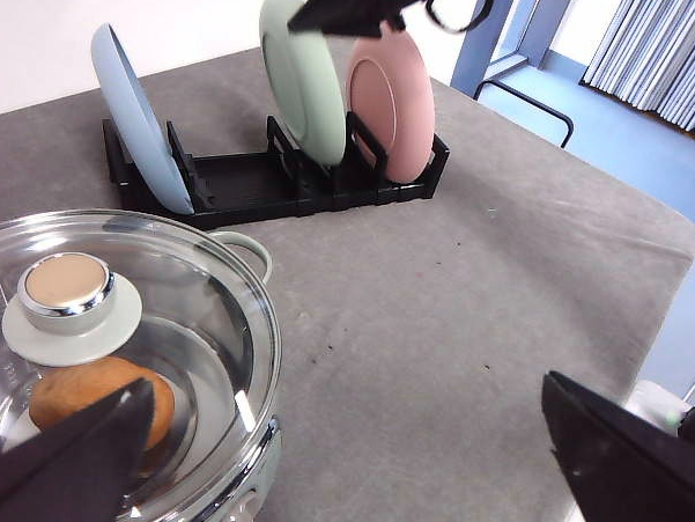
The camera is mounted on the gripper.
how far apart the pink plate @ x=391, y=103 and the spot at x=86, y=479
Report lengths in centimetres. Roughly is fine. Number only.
58
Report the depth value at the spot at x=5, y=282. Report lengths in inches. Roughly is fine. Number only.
15
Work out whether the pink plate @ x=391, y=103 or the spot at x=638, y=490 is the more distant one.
pink plate @ x=391, y=103
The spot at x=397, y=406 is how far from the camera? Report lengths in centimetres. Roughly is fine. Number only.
49
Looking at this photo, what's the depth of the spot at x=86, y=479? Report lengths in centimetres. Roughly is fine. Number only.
9
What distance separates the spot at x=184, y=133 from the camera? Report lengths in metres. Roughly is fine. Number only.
0.74
